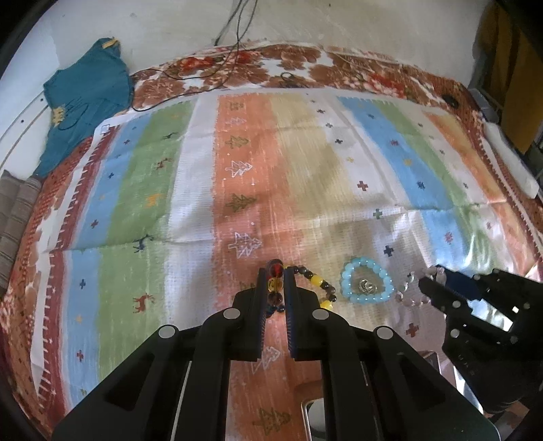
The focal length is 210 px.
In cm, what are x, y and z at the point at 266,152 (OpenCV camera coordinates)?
(-1.4, -12.3, 34.3)

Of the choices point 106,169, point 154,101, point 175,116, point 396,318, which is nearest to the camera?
point 396,318

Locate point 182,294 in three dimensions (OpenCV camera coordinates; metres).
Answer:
(-0.109, 0.083, 0.218)

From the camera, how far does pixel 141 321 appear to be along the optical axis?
195mm

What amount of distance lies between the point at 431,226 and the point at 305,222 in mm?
215

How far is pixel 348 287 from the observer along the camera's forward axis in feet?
0.763

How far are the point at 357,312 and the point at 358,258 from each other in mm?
70

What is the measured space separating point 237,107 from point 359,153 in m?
0.285

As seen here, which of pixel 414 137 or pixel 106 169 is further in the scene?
pixel 414 137

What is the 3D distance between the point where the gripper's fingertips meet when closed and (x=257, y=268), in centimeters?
11.7

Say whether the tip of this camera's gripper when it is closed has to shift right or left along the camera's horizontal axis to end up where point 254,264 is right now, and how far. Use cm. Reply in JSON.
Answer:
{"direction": "left", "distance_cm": 2.4}

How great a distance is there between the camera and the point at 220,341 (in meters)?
0.058

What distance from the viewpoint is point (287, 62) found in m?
0.551

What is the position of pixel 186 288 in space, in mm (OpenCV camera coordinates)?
(-104, 76, 223)

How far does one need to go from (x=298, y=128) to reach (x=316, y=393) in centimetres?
43.2

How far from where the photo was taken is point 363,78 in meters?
0.550

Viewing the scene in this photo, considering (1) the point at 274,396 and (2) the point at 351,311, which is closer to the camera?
(1) the point at 274,396

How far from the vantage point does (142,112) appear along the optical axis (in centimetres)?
44.0

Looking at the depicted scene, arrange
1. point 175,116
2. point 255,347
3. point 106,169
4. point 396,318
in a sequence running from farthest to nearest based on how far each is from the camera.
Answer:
point 175,116, point 106,169, point 396,318, point 255,347

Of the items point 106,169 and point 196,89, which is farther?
point 196,89

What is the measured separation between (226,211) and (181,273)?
0.343 ft

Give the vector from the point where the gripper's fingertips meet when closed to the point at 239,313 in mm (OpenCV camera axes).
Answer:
(-14, 0, -56)

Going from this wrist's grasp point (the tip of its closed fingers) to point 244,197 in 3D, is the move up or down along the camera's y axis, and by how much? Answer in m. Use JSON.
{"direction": "up", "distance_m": 0.072}

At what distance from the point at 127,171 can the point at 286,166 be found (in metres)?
0.306

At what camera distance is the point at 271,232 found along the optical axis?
0.881 ft

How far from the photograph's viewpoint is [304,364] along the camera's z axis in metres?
0.188

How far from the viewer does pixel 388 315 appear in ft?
0.697
